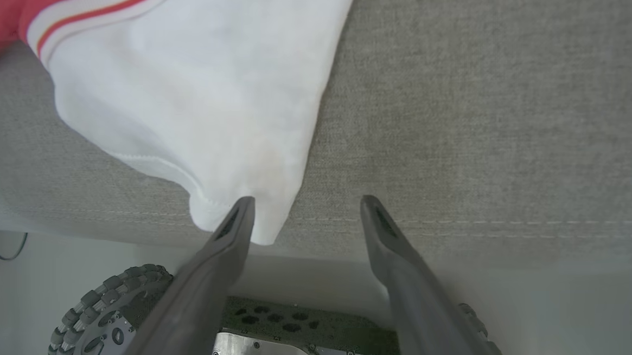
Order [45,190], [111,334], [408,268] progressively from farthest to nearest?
[111,334] → [45,190] → [408,268]

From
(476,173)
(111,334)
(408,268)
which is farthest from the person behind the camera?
(111,334)

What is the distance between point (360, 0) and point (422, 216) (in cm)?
8.3

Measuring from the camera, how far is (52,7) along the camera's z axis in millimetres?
96

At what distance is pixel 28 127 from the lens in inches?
5.58

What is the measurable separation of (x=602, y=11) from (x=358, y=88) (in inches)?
2.86

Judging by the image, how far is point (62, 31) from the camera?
0.097m

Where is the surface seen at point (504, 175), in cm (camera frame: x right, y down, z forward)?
(6.7, -0.1, 9.4)

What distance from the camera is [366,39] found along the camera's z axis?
0.088 meters

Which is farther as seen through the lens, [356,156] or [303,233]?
[303,233]

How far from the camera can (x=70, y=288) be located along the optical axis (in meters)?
0.577

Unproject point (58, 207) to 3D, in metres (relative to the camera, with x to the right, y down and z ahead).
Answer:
(-0.170, 0.020, 0.170)

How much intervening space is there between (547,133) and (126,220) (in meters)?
0.211

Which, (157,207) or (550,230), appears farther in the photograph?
(157,207)

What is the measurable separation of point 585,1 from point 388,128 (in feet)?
0.216

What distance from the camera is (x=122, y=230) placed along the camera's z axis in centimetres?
17.1

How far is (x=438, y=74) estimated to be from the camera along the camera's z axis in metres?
0.086

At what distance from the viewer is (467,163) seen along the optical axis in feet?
0.313

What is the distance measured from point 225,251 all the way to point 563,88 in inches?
4.48

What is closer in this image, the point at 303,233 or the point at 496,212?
the point at 496,212

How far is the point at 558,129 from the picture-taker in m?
0.083

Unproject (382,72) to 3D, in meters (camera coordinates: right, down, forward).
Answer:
(0.023, -0.036, 0.090)
